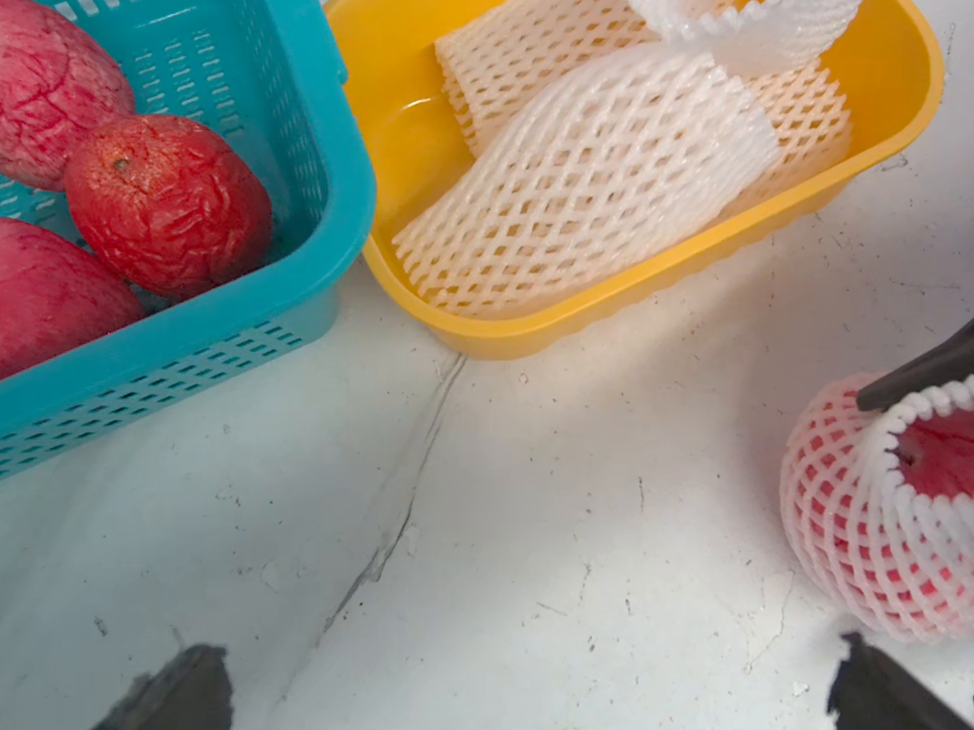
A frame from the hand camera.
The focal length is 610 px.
Measured left/right from the fingertips, the netted apple at column 903, row 526 sits 10.9 cm right.
In this image, the yellow tray at column 502, row 333 sits on the gripper's left.
Along where the gripper points, the separation between its tips and the netted apple at column 903, row 526 is 7.8 cm.
